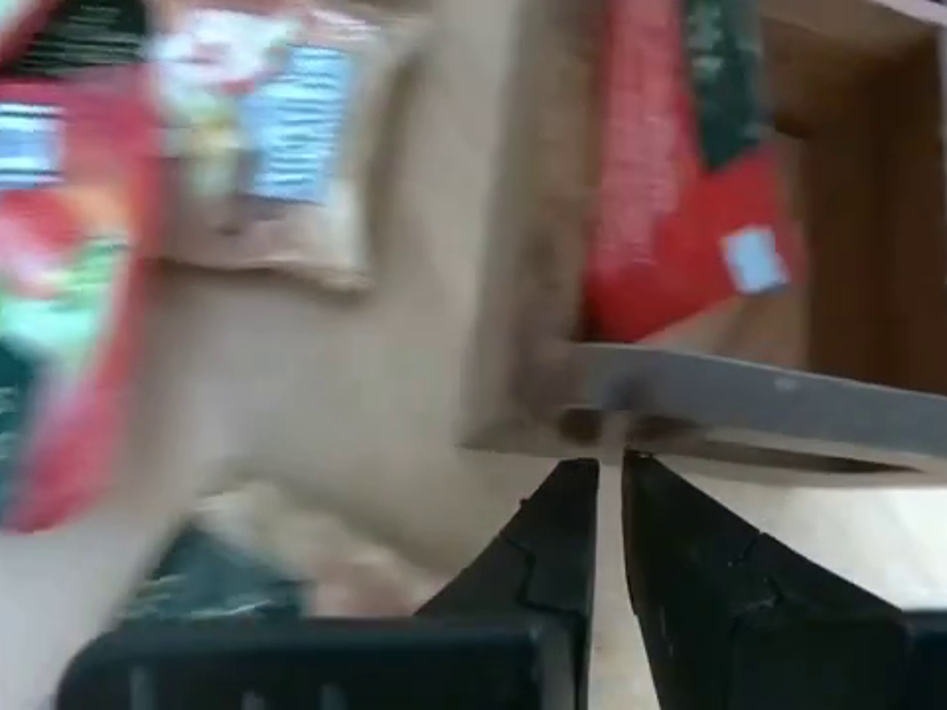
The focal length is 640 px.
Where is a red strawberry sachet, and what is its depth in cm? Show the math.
Location: (32, 170)
Opposite edges: (33, 79), (33, 527)
Size in the image = 527 - 79 = 448 px
Physical size ≈ 7.5 cm
Distance from the camera = focal length · physical size / size in the image = 640 · 7.5 / 448 = 10.7 cm
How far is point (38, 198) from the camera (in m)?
0.10
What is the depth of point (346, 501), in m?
0.12
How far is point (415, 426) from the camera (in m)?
0.12
